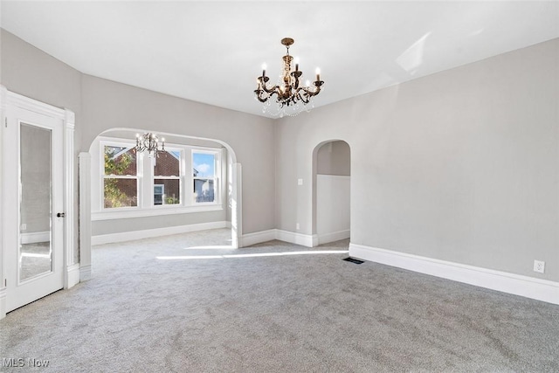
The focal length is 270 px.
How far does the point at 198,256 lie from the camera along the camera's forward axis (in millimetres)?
4812

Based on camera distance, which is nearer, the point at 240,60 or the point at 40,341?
the point at 40,341

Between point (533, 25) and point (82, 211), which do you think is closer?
point (533, 25)

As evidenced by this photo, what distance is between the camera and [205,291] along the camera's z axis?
3.27 metres

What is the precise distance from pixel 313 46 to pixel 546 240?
3297 millimetres

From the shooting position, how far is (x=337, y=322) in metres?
2.53

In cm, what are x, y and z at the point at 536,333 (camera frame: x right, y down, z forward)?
(222, 127, 236)

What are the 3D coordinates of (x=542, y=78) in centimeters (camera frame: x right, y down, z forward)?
(287, -118, 297)

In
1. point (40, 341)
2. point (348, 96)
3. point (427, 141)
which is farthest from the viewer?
point (348, 96)

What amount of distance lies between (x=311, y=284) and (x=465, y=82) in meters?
3.26

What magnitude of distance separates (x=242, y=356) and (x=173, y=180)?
19.4 feet

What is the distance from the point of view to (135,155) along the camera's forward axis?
6.52m

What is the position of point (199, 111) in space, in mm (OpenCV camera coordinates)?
(-1455, -1367, 4961)

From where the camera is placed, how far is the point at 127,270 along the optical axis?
160 inches

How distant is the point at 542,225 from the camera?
297 centimetres

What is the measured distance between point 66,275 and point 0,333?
106cm

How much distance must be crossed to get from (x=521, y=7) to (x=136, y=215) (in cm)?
706

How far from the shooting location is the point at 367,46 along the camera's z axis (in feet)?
9.78

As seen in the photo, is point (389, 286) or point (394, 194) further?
point (394, 194)

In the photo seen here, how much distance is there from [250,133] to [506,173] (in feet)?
14.0

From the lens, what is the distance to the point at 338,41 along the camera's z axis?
9.40 ft

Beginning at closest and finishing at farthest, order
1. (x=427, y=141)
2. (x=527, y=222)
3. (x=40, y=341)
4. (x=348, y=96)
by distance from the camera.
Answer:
(x=40, y=341) → (x=527, y=222) → (x=427, y=141) → (x=348, y=96)

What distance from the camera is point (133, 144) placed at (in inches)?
250
